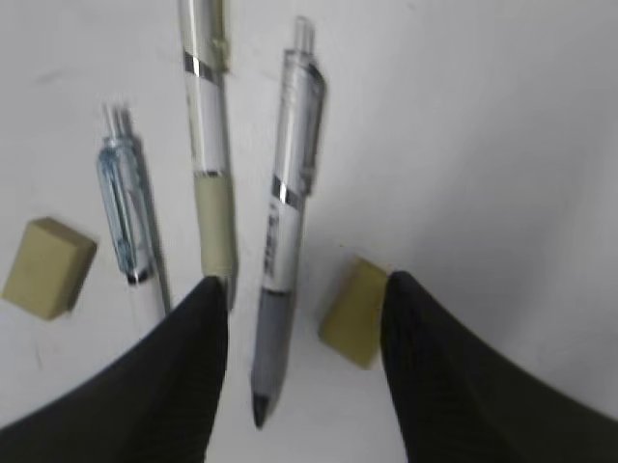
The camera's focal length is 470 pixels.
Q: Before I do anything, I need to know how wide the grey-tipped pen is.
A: 1.3 cm
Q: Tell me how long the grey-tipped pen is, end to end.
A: 14.2 cm
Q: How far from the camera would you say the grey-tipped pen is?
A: 16.7 cm
